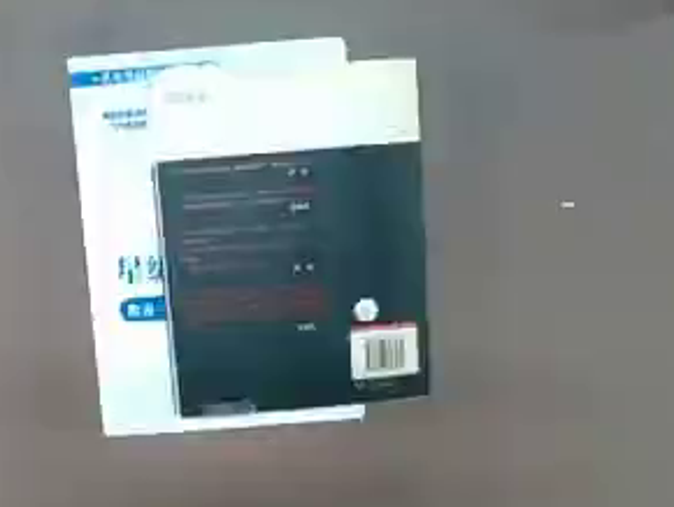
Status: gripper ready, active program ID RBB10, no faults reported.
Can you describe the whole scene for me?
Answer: Two books are stacked on a plain, dull surface, with one partly covering the other. The top one is mostly dark with a pale band and a barcode, and the one beneath is white with blue markings. A tiny pale speck lies off to the right, and the rest of the surface is empty.
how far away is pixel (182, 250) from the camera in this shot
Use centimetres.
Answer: Its depth is about 55.3 cm.
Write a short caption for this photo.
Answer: Two overlapping books lie on a plain grey-brown surface.
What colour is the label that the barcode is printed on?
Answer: White, with a red strip along its top
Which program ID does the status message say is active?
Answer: The active program ID is RBB10.
